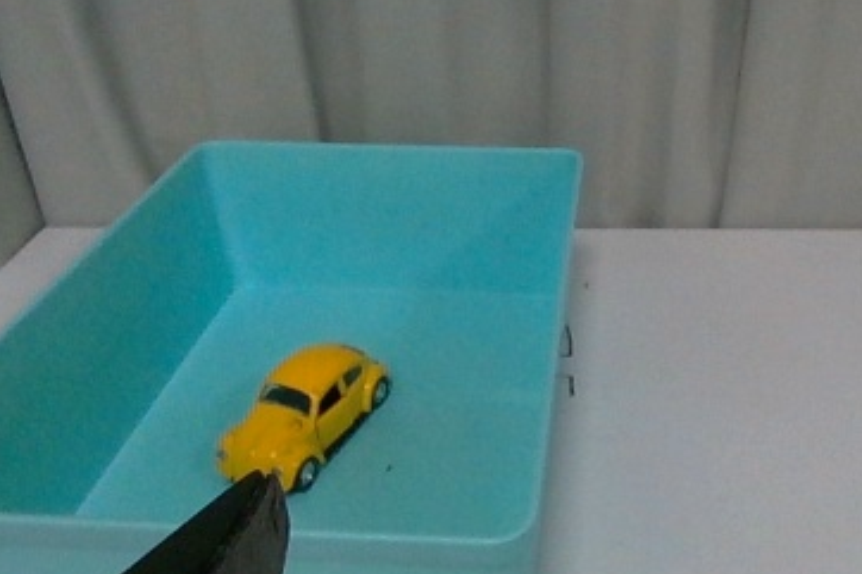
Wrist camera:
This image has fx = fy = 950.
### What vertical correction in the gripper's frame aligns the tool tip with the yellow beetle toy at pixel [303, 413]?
down by 202 mm

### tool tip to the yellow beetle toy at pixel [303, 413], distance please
362 mm

